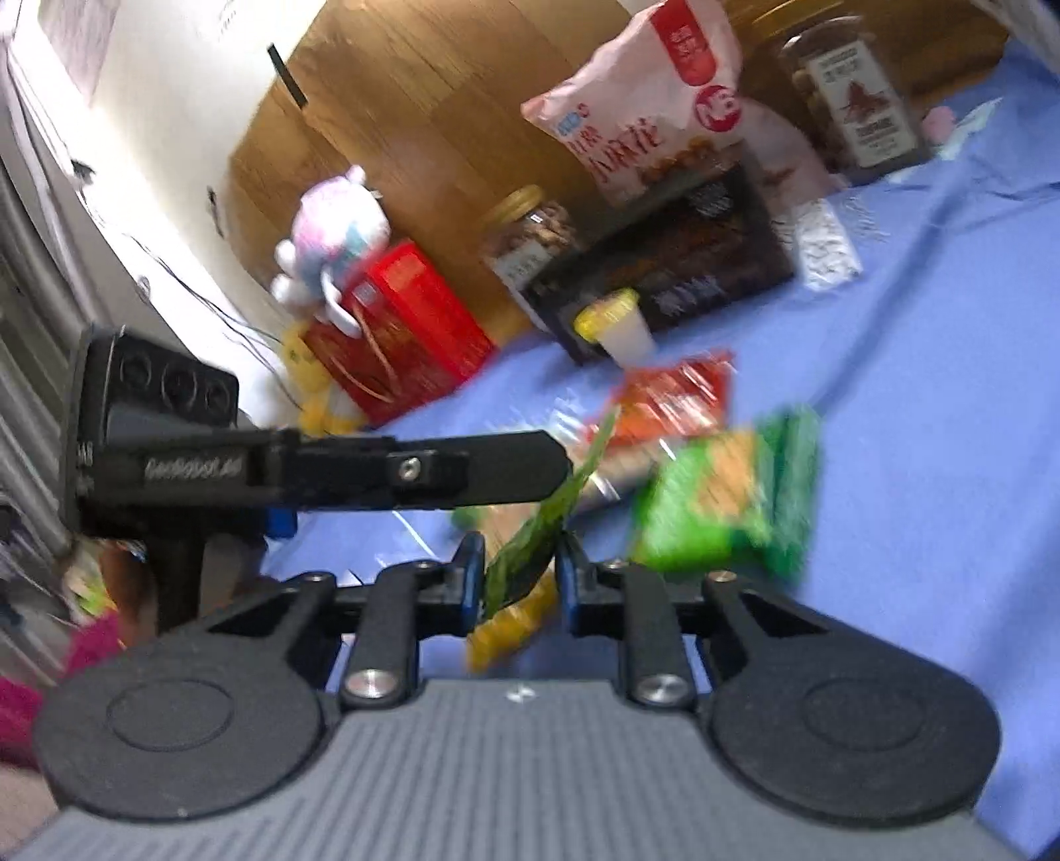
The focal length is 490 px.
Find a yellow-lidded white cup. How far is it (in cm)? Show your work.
Position in the image: (615, 327)
Edges: (589, 342), (646, 323)
Apparent size = sqrt((646 - 589)^2 + (342 - 323)^2) = 60 px
Actual size: about 4.2 cm
Distance = focal length * actual size / apparent size = 490 * 4.2 / 60 = 34.3 cm
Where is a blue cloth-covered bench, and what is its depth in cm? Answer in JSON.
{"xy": [928, 463], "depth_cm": 12.1}
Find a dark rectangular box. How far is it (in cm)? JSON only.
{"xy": [670, 259], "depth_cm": 31.0}
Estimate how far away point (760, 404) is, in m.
0.20
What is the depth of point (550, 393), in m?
0.40
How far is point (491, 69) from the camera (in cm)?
44.1
